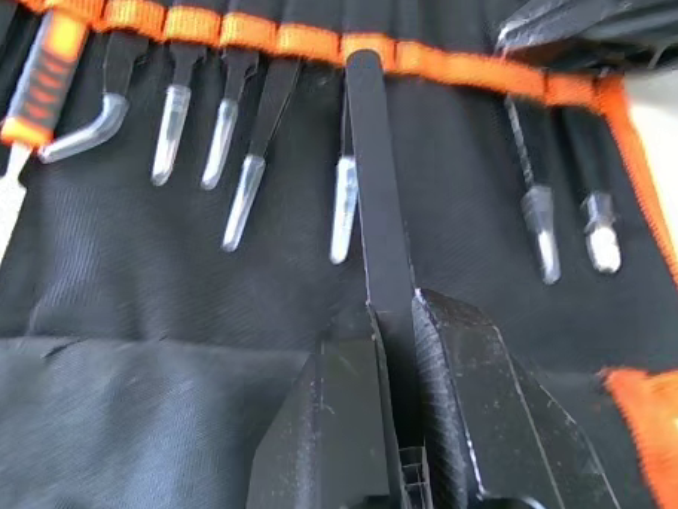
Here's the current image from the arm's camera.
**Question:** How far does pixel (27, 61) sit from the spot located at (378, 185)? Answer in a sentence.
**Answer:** It comes to 8.7 cm.

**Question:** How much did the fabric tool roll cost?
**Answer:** The photo can't show what the tool roll cost.

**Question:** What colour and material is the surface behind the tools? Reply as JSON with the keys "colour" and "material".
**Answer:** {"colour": "black", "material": "fabric"}

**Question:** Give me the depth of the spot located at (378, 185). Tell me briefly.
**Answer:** About 11.8 cm.

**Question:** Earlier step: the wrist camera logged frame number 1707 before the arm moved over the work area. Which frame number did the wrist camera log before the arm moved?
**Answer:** The wrist camera logged frame number 1707.

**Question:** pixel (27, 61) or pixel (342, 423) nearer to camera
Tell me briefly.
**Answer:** Looks like pixel (342, 423).

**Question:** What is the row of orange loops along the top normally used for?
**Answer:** Holding tools in place

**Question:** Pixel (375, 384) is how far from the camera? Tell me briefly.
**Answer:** 7.0 cm.

